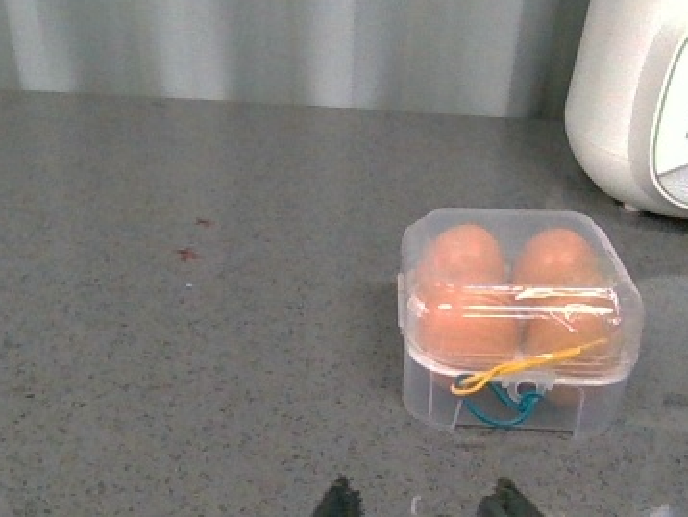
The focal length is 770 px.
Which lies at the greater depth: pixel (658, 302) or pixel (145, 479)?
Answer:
pixel (658, 302)
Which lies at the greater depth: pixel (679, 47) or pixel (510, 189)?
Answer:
pixel (510, 189)
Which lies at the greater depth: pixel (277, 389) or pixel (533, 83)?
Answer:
pixel (533, 83)
